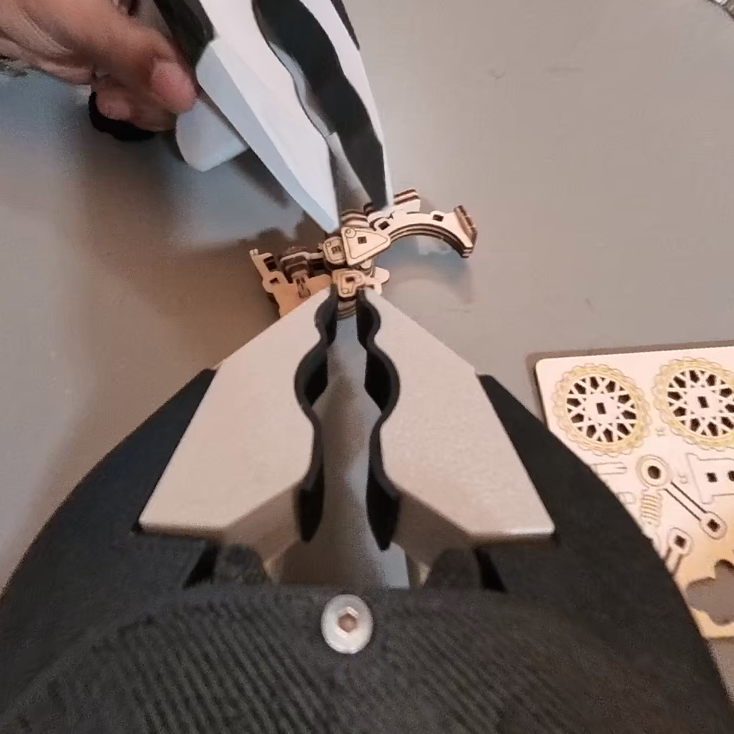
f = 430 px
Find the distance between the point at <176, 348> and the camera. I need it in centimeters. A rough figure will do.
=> 18 cm
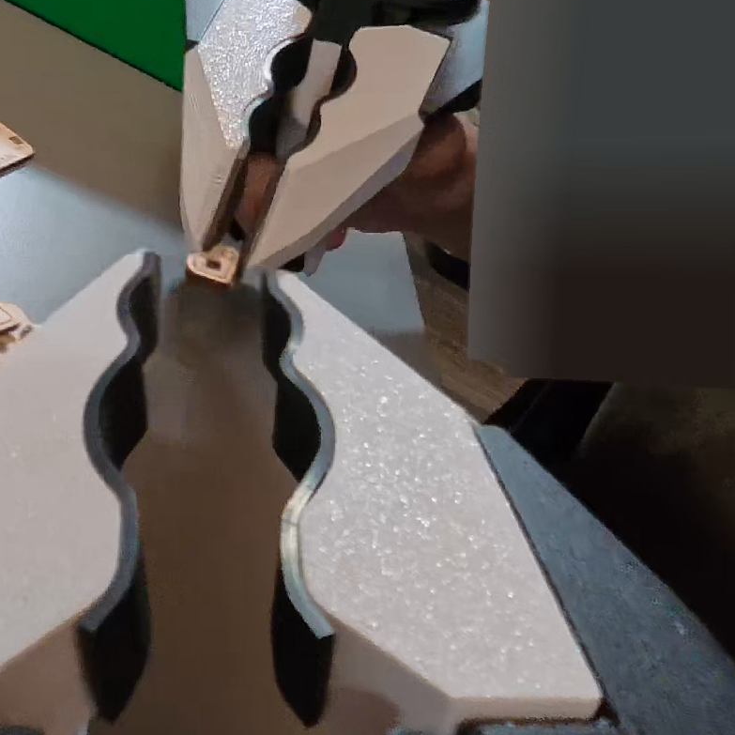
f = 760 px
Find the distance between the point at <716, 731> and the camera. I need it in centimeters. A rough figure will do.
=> 7 cm
